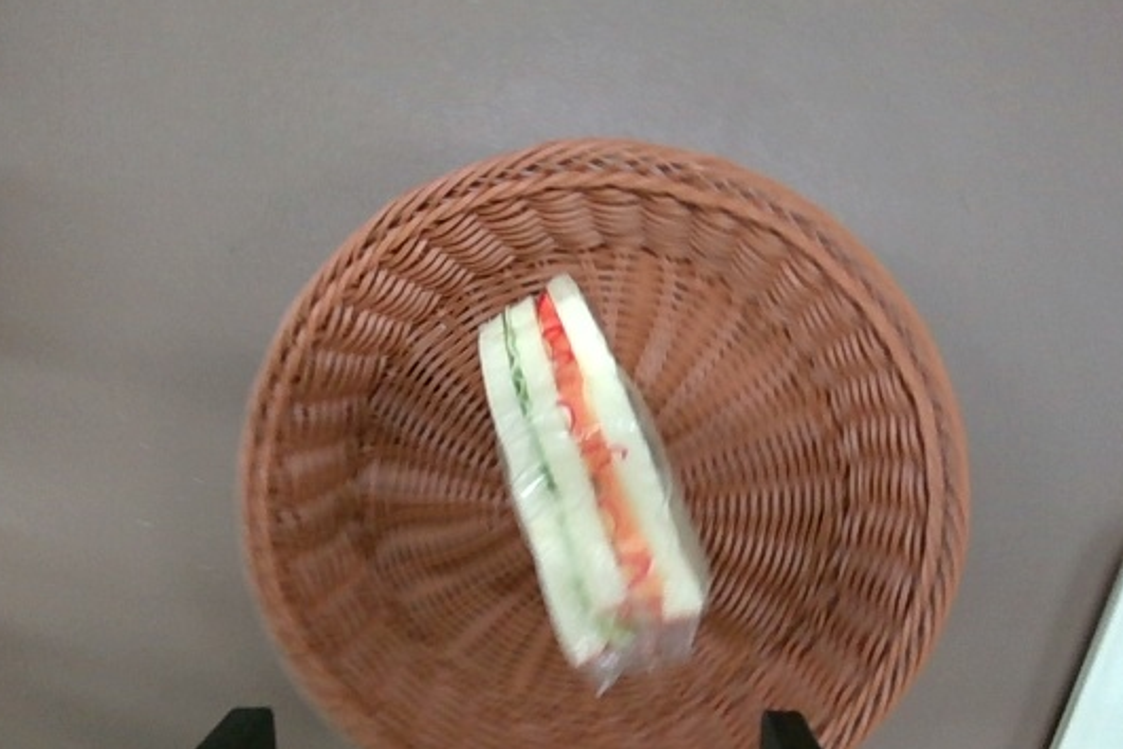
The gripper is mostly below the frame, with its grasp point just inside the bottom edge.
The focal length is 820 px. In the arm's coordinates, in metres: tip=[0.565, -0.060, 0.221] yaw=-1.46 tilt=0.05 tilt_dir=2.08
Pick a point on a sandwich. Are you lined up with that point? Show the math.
Sandwich: at (586, 483)
Where the gripper would land: (562, 554)
Offset right in the picture ≈ 0.008 m
Offset up in the picture ≈ 0.021 m
Picture right, in the arm's axes = (cos(yaw), sin(yaw)) = (cos(-1.46), sin(-1.46)) = (0.111, -0.994)
Picture up, in the arm's axes = (-sin(yaw), cos(yaw)) = (0.994, 0.111)
Move = offset right × picture right + offset up × picture up = 0.008 × (0.111, -0.994) + 0.021 × (0.994, 0.111) = (0.022, -0.006) m
New position = tip + move = (0.565, -0.060) + (0.022, -0.006) = (0.587, -0.066) m
Length of the move = √(0.022² + (-0.006)²) = 0.023 m
Lined up (within 0.02 m)? 0.023 ≥ 0.02, so no
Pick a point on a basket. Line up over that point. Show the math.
Basket: at (834, 345)
Where the gripper would land: (562, 554)
Offset right in the picture ≈ 0.107 m
Offset up in the picture ≈ 0.064 m
Picture right, in the arm's axes = (cos(yaw), sin(yaw)) = (cos(-1.46), sin(-1.46)) = (0.111, -0.994)
Picture up, in the arm's axes = (-sin(yaw), cos(yaw)) = (0.994, 0.111)
Move = offset right × picture right + offset up × picture up = 0.107 × (0.111, -0.994) + 0.064 × (0.994, 0.111) = (0.075, -0.099) m
New position = tip + move = (0.565, -0.060) + (0.075, -0.099) = (0.640, -0.159) m
Length of the move = √(0.075² + (-0.099)²) = 0.124 m
Lined up to begin with (within 0.02 m)? 0.124 ≥ 0.02, so no
